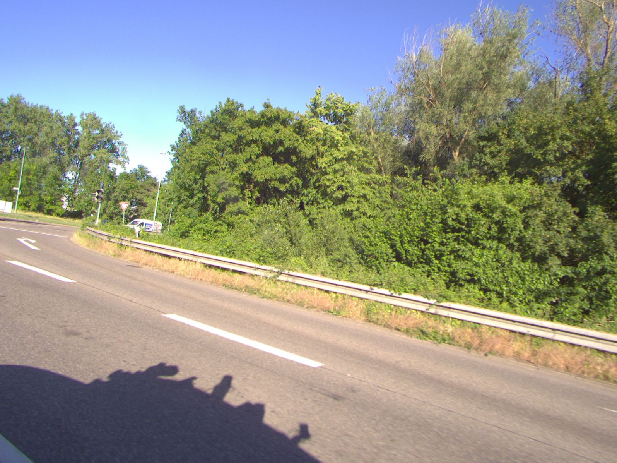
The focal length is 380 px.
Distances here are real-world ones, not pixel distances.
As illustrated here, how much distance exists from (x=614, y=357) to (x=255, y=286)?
7.84 m

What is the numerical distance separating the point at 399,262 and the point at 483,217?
10.0ft

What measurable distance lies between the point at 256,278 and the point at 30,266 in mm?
5553

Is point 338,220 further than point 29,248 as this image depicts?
Yes

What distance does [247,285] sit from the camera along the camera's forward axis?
10.6 meters

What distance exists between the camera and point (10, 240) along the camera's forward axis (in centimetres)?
1520

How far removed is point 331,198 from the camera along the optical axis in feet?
85.0

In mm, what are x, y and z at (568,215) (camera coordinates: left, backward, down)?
(-7510, -10922, -436)

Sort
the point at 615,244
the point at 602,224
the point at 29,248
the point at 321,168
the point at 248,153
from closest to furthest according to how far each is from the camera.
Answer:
1. the point at 615,244
2. the point at 602,224
3. the point at 29,248
4. the point at 248,153
5. the point at 321,168

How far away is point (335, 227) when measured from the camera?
72.5 ft

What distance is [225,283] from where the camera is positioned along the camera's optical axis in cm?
1097

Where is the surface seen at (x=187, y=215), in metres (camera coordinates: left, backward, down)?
(8.83, -28.02, -1.09)

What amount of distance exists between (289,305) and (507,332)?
4901 mm

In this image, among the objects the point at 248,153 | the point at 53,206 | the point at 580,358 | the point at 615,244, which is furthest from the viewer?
the point at 53,206

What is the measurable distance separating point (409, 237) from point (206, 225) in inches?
622

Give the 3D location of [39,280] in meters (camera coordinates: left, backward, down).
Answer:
(5.52, -7.88, 0.97)

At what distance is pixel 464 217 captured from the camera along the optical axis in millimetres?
11360

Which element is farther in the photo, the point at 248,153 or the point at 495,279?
the point at 248,153

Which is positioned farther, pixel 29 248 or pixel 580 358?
pixel 29 248

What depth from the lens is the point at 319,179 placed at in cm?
2595

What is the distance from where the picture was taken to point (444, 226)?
12.0 meters

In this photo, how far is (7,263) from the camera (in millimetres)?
9297

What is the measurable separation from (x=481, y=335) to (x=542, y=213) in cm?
512
